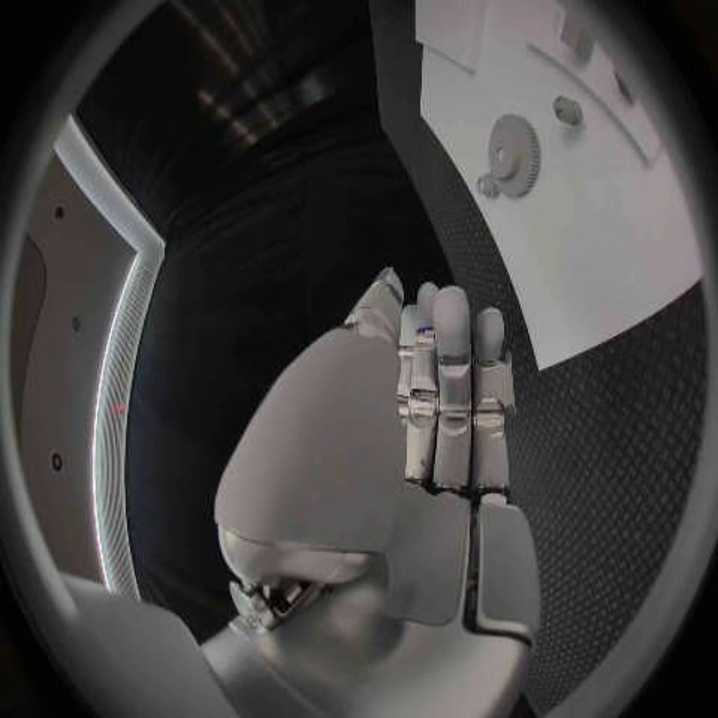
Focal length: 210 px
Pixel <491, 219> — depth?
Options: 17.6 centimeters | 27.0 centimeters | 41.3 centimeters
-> 17.6 centimeters
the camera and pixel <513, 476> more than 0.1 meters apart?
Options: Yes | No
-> Yes
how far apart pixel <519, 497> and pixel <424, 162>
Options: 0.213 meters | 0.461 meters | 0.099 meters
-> 0.461 meters
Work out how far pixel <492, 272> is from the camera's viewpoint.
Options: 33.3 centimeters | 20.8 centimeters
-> 20.8 centimeters
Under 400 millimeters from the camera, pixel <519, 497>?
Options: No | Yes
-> Yes
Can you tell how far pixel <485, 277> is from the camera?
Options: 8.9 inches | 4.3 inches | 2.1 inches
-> 8.9 inches
